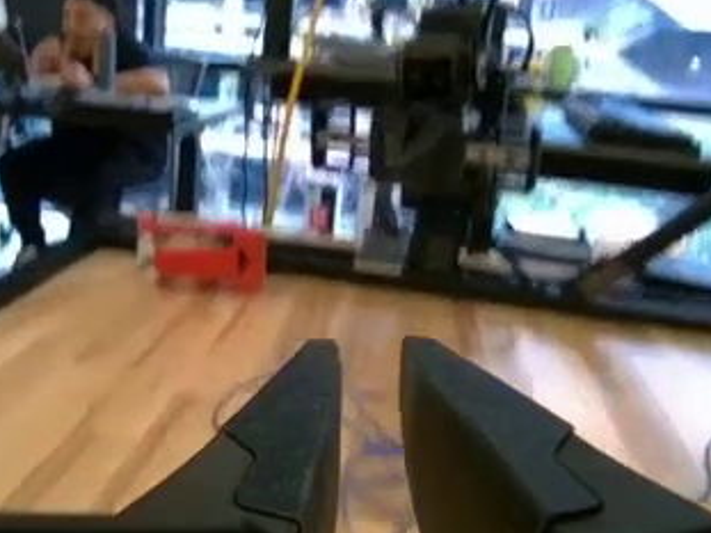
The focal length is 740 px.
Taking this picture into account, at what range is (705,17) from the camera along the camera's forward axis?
3244 millimetres

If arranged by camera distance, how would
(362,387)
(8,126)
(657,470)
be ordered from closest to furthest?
(657,470) → (362,387) → (8,126)

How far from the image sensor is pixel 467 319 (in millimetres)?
723

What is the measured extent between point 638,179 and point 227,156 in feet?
6.456

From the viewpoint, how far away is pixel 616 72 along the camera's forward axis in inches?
131.54

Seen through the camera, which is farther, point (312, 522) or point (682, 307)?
point (682, 307)

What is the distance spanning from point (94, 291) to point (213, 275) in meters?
0.113

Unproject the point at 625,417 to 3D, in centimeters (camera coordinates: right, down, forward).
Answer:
(19.5, 11.0, 56.5)

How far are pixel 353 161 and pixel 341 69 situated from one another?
0.610 metres

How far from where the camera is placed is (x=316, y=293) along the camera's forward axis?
737mm

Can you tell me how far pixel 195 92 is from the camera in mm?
2745

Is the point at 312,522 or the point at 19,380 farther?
the point at 19,380

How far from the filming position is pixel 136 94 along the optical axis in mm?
2228

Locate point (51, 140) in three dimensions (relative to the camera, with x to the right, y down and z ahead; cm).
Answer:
(-113.0, -46.7, 264.2)

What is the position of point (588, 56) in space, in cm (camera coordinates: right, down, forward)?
(101.5, -92.7, 333.6)

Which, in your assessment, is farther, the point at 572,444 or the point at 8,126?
the point at 8,126

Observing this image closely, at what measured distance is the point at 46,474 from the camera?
0.404m

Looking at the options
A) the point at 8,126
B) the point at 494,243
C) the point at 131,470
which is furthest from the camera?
the point at 8,126

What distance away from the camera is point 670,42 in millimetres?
3287

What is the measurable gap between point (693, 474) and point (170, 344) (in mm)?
383

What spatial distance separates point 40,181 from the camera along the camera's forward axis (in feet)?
8.984

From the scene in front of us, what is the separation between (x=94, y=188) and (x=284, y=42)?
5.479ft

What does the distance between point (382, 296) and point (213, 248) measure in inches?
7.03
